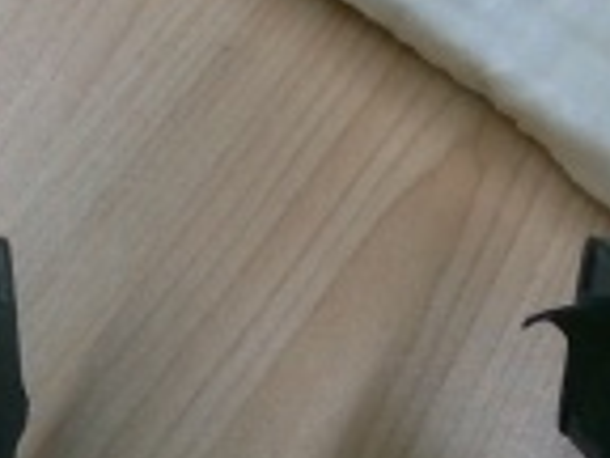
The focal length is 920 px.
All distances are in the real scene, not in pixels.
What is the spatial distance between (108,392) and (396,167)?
0.053 m

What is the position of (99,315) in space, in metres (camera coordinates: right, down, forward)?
(-0.027, 0.011, 0.119)

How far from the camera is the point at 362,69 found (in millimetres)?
144

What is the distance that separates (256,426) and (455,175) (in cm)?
4.9

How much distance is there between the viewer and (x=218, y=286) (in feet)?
0.406

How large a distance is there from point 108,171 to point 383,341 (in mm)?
45

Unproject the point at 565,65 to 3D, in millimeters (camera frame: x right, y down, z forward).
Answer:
(41, -25, 152)

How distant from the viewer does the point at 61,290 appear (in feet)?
0.392

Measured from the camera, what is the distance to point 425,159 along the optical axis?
5.48 inches

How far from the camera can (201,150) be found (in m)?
0.133

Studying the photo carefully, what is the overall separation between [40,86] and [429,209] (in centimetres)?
5.9

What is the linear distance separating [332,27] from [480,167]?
0.032m

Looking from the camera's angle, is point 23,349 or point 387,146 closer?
point 23,349

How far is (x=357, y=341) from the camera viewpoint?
0.124 metres

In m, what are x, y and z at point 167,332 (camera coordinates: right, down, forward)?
(-0.018, 0.014, 0.120)

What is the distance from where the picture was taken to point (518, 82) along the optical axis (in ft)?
0.487

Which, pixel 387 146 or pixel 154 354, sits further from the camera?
pixel 387 146

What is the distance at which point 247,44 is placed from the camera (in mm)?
142

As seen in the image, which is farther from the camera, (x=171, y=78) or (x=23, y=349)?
(x=171, y=78)

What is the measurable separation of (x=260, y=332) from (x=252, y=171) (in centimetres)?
2.4

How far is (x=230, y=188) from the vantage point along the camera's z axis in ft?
0.429
